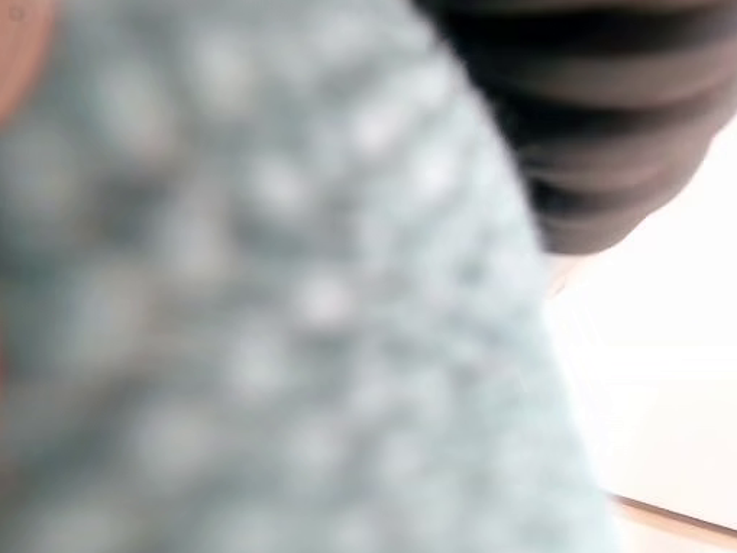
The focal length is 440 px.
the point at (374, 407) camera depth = 5.3 cm.
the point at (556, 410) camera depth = 6.3 cm.
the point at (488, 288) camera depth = 6.0 cm.
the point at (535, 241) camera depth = 7.2 cm.
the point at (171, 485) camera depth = 4.0 cm.
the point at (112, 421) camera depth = 3.9 cm.
